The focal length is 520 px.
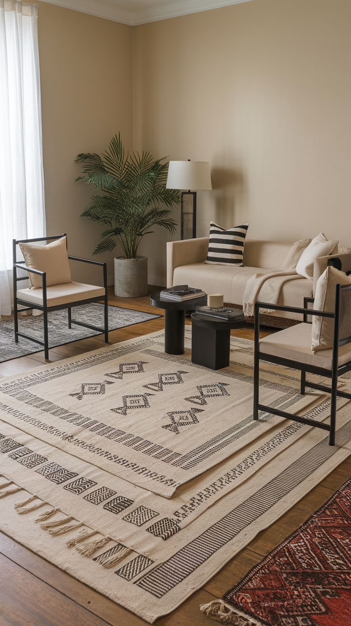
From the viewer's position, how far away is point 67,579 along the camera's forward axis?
174 cm

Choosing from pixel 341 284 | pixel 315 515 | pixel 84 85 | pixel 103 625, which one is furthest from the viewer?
pixel 84 85

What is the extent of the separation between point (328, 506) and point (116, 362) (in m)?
2.06

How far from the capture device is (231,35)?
550 centimetres

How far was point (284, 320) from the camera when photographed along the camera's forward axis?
4.51 metres

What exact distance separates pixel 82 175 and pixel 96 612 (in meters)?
5.20

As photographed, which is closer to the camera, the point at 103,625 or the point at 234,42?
the point at 103,625

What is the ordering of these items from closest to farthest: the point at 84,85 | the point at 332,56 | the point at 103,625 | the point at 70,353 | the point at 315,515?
the point at 103,625 < the point at 315,515 < the point at 70,353 < the point at 332,56 < the point at 84,85

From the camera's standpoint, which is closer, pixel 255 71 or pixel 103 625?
pixel 103 625

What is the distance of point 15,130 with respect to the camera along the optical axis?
512 centimetres

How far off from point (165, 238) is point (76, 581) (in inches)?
204

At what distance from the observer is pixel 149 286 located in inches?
261

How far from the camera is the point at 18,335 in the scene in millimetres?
4379

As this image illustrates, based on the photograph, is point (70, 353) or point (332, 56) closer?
point (70, 353)

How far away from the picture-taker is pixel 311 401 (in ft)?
10.3

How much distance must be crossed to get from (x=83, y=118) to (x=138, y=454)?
181 inches

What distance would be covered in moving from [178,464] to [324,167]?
367 centimetres

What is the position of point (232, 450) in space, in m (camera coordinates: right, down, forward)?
(0.28, 0.67, 2.55)

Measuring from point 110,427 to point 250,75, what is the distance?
4217 mm

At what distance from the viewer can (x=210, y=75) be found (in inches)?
226

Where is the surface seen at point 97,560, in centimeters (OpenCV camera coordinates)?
(-27, 86, 181)

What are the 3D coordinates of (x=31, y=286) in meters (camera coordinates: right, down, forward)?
(-1.15, -0.21, 4.18)

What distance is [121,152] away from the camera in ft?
20.4
